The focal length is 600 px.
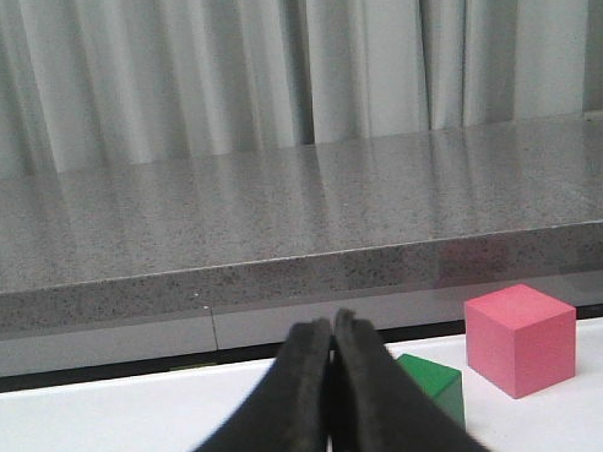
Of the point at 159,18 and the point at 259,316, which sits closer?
the point at 259,316

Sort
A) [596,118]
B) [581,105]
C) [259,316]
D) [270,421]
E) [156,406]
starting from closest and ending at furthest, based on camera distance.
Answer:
[270,421]
[156,406]
[259,316]
[596,118]
[581,105]

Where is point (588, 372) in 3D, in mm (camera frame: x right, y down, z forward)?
(228, 117, 471)

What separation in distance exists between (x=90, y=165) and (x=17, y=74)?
8.13 inches

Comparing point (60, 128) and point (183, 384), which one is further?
point (60, 128)

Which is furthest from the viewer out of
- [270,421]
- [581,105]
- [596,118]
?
[581,105]

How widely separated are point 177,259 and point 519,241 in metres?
0.318

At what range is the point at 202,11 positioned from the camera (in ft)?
3.553

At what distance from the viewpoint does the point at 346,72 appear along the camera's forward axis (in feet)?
3.757

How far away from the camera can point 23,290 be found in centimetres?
55.7

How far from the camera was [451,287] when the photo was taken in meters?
0.544

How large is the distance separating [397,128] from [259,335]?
0.684m

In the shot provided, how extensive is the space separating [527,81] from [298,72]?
17.73 inches

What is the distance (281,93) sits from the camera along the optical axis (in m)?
1.126

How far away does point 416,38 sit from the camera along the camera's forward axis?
109.2 centimetres

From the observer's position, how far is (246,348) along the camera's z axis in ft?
1.883

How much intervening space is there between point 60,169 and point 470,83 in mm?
789

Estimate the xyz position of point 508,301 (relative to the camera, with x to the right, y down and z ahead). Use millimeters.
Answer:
(167, 61, 480)

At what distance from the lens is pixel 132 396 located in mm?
539

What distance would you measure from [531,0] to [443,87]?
23.5cm

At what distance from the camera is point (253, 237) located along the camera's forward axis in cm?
61.5

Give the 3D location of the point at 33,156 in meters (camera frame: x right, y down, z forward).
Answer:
(-0.517, -0.135, 1.197)

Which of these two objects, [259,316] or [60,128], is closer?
[259,316]
